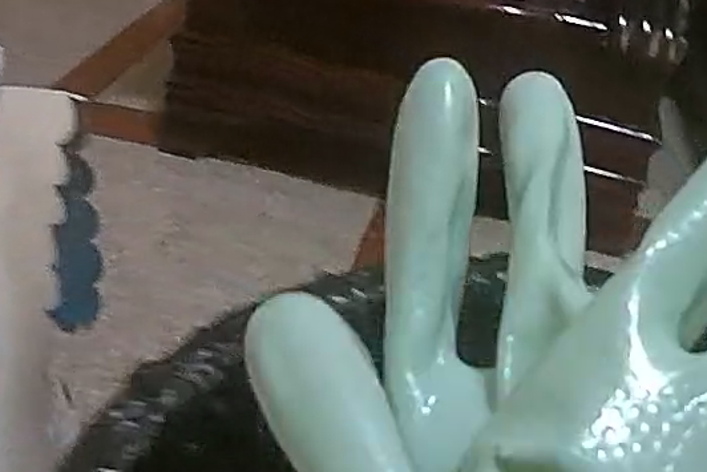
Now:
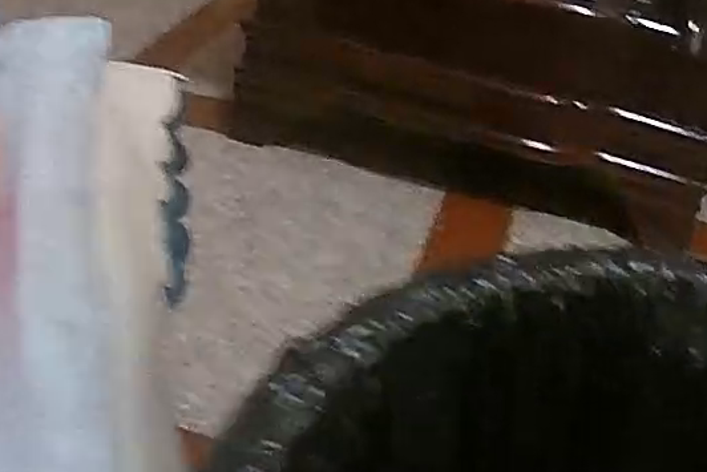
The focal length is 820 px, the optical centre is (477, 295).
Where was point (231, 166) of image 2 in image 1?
[164, 180]
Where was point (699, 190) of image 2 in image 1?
[635, 187]
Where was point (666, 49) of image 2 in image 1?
[596, 46]
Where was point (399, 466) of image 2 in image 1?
out of view
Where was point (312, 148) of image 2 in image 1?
[247, 159]
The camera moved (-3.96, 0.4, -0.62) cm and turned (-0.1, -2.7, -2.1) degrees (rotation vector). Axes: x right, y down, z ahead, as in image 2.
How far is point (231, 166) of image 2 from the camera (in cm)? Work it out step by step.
Match in image 1: (164, 180)
Lens distortion: too large to triangulate
Depth by eye ≈ 128.9 cm
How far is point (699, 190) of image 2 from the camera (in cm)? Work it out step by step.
Match in image 1: (635, 187)
Lens distortion: too large to triangulate
Depth by eye ≈ 125.2 cm
